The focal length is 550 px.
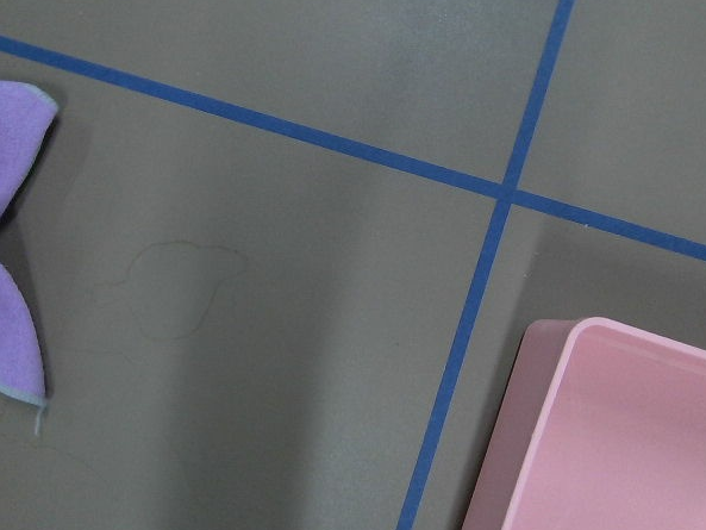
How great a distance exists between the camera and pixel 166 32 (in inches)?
14.86

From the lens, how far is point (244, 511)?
0.375 m

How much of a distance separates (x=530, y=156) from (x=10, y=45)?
36.5 cm

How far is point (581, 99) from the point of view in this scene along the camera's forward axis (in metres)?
0.370

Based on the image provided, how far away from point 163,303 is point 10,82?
6.89 inches

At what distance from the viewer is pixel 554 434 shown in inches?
14.15

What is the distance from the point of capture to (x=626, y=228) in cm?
36.7

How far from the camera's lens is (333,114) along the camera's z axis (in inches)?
14.73

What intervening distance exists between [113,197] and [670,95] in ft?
1.262

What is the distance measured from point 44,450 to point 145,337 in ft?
0.346

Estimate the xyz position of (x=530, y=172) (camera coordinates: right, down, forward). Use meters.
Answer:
(0.120, -0.063, 0.371)

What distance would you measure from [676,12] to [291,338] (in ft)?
1.125

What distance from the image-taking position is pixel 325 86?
374mm

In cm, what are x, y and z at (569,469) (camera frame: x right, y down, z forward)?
(14.3, 13.5, 35.9)

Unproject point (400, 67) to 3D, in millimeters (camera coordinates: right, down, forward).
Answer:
(32, -134, 373)

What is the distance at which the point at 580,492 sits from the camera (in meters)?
0.359

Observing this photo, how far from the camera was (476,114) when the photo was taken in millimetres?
372

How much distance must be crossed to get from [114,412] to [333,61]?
0.928ft
